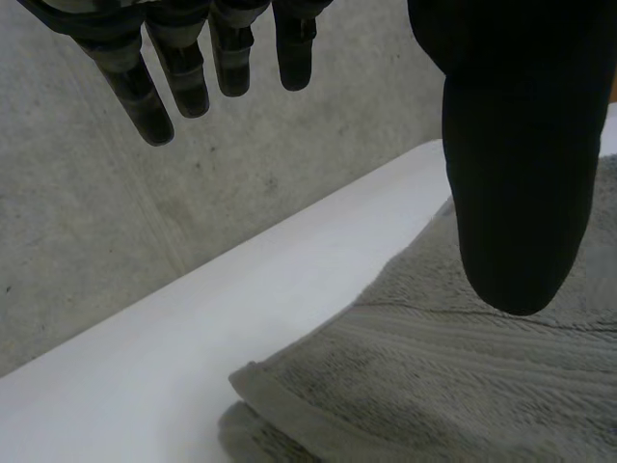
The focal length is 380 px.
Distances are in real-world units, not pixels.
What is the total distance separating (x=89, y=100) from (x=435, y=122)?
76.0 cm

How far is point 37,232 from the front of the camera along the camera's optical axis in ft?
1.68

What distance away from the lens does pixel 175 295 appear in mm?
558

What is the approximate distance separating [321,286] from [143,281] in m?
0.30

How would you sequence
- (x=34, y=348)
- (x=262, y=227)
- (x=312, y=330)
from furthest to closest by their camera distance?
(x=262, y=227), (x=34, y=348), (x=312, y=330)

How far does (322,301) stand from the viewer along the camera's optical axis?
427 millimetres

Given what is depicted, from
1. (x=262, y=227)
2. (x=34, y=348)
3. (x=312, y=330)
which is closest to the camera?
(x=312, y=330)

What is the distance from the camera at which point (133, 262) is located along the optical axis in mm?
580

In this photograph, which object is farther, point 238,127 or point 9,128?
point 238,127

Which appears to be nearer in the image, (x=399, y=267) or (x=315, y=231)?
(x=399, y=267)

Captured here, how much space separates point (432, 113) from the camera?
94.1 centimetres

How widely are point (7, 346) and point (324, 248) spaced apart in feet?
1.46

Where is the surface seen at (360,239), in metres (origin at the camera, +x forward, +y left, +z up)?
(0.541, -0.072, -0.007)

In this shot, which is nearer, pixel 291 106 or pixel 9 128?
pixel 9 128

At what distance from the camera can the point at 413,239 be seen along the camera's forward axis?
1.615 ft

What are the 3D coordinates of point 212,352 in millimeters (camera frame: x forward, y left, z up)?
(396, 102, -124)

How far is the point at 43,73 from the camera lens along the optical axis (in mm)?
509

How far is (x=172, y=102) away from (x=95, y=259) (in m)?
0.27

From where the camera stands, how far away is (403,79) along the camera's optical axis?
0.88 metres

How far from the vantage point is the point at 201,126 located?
0.63m

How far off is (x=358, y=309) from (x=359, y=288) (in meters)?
0.04

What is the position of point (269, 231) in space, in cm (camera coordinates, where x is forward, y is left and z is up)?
(68.2, 7.2, 0.5)

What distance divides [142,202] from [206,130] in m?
0.16
